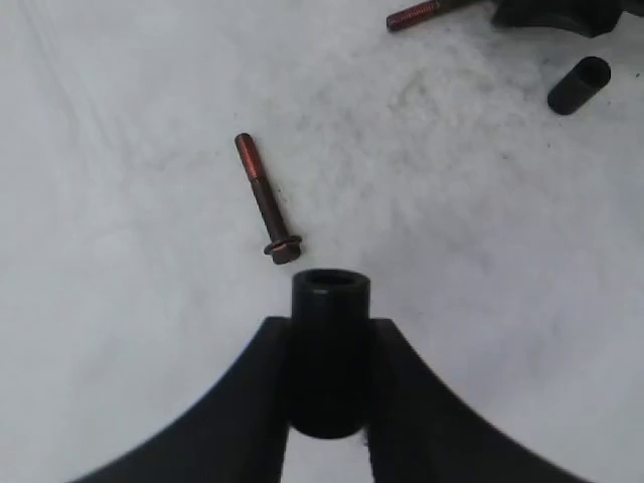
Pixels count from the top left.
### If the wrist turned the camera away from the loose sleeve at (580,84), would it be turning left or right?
left

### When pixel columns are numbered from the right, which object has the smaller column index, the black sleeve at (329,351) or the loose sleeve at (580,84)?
the loose sleeve

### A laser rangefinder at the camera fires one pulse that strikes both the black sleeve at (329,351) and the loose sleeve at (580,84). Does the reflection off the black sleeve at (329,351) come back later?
no

